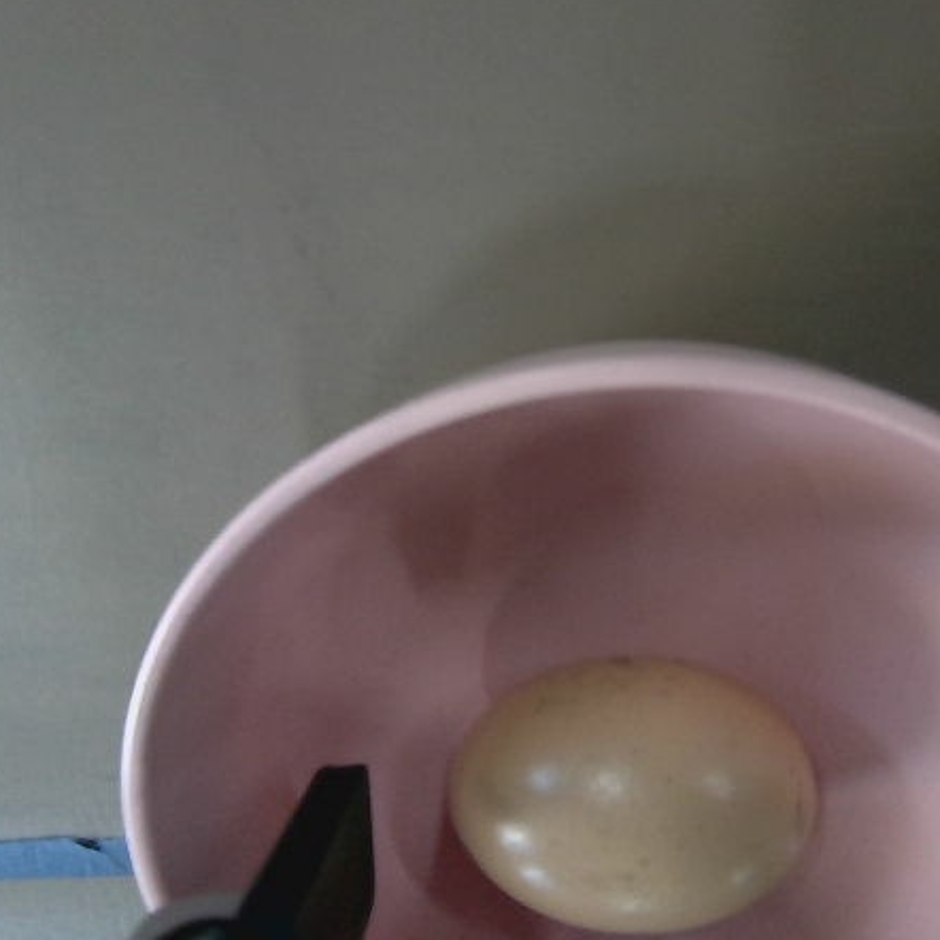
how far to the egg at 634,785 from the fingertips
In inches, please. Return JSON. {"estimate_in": 0.5}
